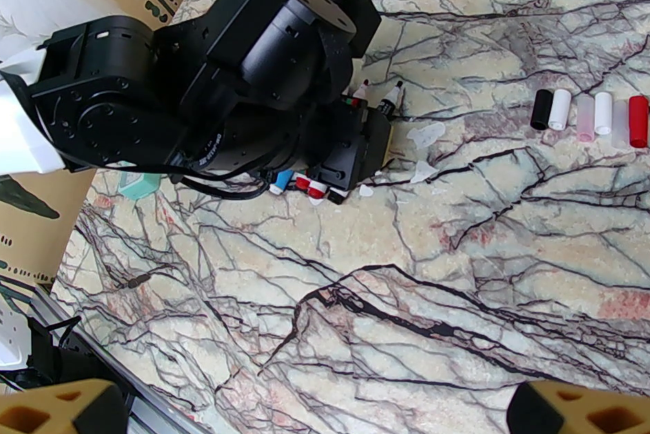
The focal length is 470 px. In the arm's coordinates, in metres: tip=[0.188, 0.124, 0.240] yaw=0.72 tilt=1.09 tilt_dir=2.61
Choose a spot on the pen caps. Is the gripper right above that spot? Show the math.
Pen caps: at (615, 118)
Where the gripper would land: (513, 374)
Offset right in the picture: about 0.116 m
Offset up in the picture: about 0.173 m
Picture right, in the arm's axes = (cos(yaw), sin(yaw)) = (cos(0.72), sin(0.72)) = (0.752, 0.659)
Picture up, in the arm's axes = (-sin(yaw), cos(yaw)) = (-0.659, 0.752)
Move = offset right * picture right + offset up * picture up = 0.116 * (0.752, 0.659) + 0.173 * (-0.659, 0.752) = (-0.027, 0.207) m
Goal = tip + move = (0.188, 0.124) + (-0.027, 0.207) = (0.161, 0.331) m
Length of the move = sqrt((-0.027)^2 + 0.207^2) = 0.209 m
Lined up (within 0.02 m)? 0.209 >= 0.02, so no
